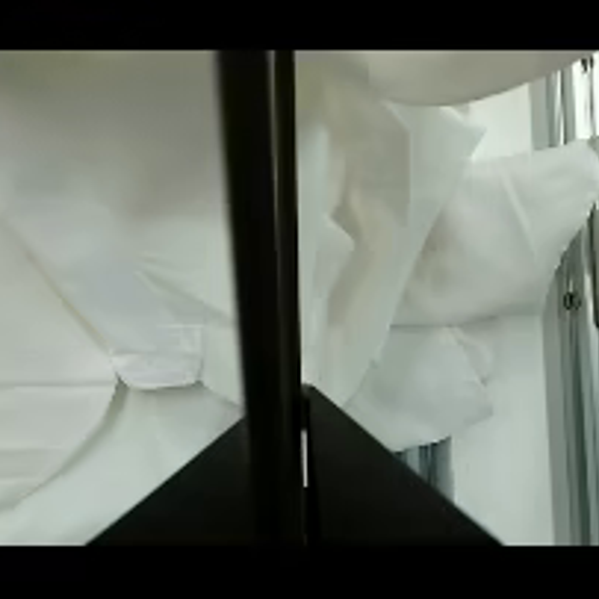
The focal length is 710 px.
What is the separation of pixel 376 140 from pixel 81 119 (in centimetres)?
12.1

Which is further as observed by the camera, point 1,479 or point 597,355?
point 597,355

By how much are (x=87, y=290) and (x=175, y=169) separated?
0.059m

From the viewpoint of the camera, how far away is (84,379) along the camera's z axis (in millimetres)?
266

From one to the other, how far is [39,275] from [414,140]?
163 mm

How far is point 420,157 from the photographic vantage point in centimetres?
30.6

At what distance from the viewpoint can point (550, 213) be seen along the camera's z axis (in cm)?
33.8

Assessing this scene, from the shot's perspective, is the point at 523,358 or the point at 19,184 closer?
the point at 19,184

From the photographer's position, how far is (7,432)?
0.254 m

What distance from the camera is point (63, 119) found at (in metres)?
0.266

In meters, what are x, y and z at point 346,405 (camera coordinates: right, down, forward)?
(0.021, 0.047, 0.312)

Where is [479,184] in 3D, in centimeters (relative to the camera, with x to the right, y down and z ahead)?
(8.2, -5.2, 32.7)

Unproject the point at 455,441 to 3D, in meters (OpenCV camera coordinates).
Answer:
(0.074, 0.068, 0.339)

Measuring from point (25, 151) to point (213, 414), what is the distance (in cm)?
12.5

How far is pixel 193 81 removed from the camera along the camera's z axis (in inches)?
11.28

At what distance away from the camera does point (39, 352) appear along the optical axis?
260 mm

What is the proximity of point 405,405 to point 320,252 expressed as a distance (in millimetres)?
82

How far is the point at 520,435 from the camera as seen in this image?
35.4 cm

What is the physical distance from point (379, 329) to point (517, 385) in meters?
0.089

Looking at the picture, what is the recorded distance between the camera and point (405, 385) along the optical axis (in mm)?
324

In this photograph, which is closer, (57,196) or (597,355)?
(57,196)
